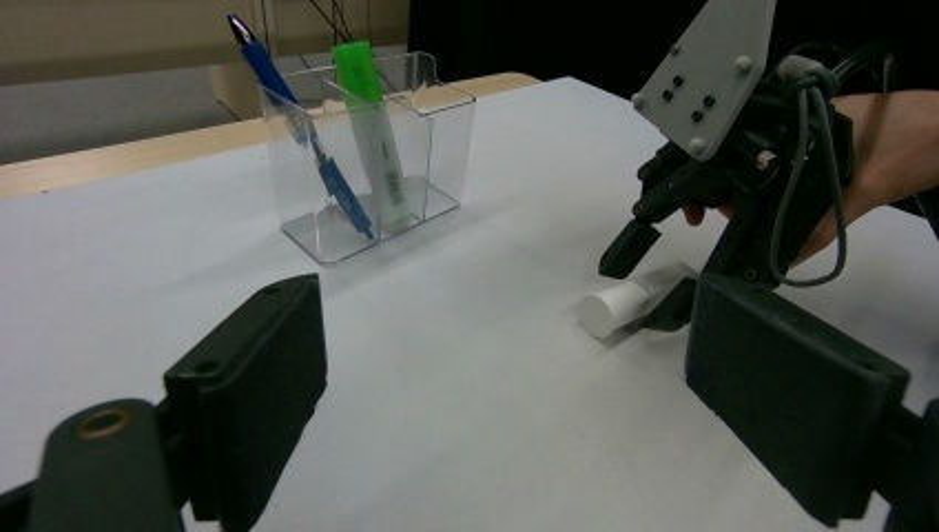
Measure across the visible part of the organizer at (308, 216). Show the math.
Physical size ≈ 13.1 cm
Edges: (271, 175), (467, 142)
Size in pixels = √((467 − 271)² + (175 − 142)²) = 199 px
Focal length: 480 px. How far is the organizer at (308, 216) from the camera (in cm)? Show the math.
Distance = focal length × physical size / size in pixels = 480 × 13.1 / 199 = 31.6 cm
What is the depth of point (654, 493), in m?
0.214
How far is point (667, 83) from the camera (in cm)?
23.1
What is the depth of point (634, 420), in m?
0.244
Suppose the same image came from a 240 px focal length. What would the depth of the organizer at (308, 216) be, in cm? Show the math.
Distance = focal length × physical size / size in pixels = 240 × 13.1 / 199 = 15.8 cm
